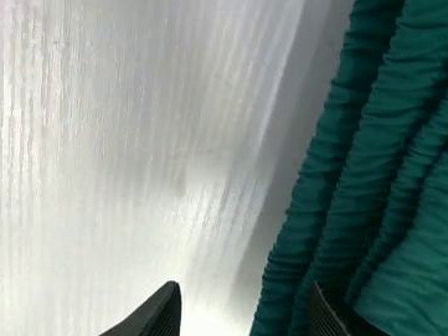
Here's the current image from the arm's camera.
Question: Sideways distance, fingertips to the gathered waistband at (438, 150) (millimeters)? Digits only. Count right as positive.
Answer: +62

Question: Does the TCP fall short of the gathered waistband at (438, 150) after 20 millimeters along its heading?
Answer: yes

